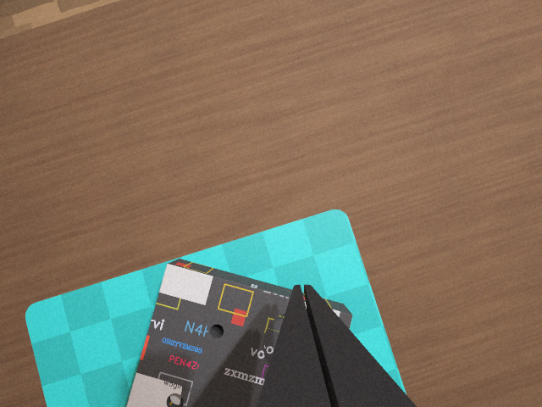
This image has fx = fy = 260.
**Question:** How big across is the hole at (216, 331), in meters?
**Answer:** 0.009 m

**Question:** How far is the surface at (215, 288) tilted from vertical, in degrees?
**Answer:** 90°

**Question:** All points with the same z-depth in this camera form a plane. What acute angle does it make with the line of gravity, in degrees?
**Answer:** 87°

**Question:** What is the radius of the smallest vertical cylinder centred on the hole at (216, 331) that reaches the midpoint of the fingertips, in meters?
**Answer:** 0.067 m

